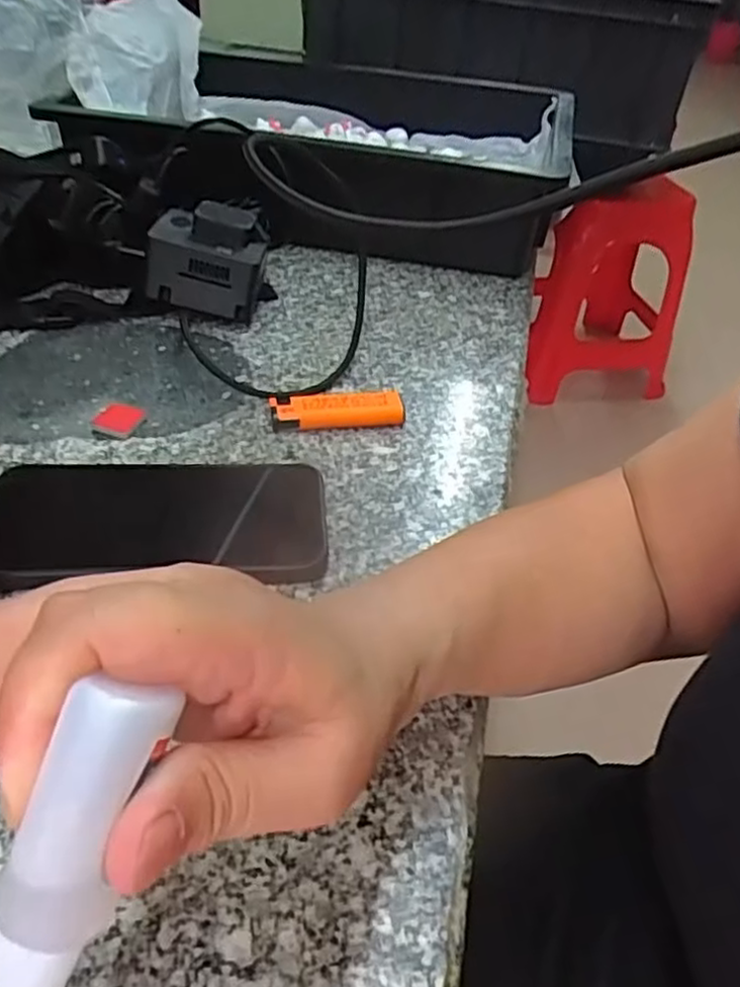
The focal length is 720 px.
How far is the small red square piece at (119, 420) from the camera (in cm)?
42.3
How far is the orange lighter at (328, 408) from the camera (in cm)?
43.7
